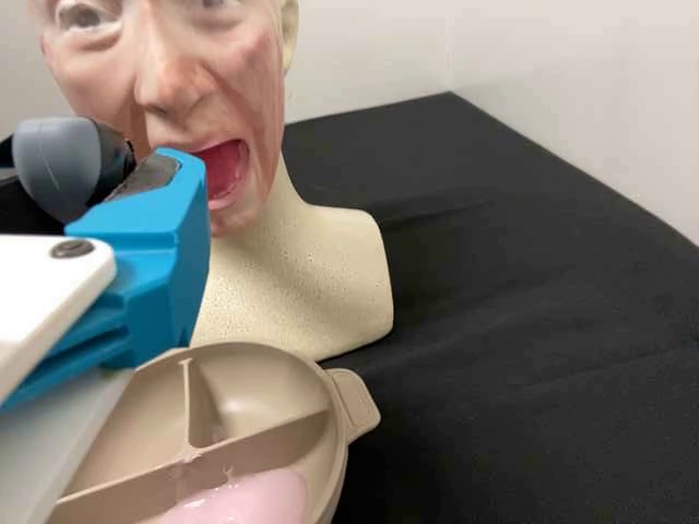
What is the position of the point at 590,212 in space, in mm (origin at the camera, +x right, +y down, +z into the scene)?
(230, -42, 466)

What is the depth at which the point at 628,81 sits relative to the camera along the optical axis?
452mm

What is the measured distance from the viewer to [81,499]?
0.248m

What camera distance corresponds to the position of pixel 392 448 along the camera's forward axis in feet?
0.945

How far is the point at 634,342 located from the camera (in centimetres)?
32.3

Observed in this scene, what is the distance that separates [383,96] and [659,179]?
0.600 metres

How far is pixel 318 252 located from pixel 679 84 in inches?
12.99

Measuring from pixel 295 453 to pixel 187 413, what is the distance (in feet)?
0.228

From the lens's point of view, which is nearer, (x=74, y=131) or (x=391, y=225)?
(x=74, y=131)

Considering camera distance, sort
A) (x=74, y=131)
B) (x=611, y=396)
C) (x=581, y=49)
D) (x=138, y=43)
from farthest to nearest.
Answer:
(x=581, y=49), (x=611, y=396), (x=138, y=43), (x=74, y=131)

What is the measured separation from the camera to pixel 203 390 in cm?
32.0

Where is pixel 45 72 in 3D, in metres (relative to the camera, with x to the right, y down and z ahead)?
(-0.547, -0.322, 0.837)

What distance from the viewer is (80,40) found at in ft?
0.721

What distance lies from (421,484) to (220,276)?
199 mm

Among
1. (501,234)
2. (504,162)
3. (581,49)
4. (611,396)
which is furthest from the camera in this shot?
(504,162)

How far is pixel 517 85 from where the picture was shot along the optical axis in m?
0.660

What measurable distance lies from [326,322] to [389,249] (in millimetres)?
145

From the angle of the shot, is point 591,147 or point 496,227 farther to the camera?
point 591,147

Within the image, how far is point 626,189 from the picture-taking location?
1.562 feet

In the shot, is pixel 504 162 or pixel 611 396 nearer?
pixel 611 396

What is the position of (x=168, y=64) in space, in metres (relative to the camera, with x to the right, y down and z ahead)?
(-0.083, -0.084, 0.210)

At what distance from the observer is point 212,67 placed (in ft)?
0.737

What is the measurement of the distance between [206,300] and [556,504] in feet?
0.848
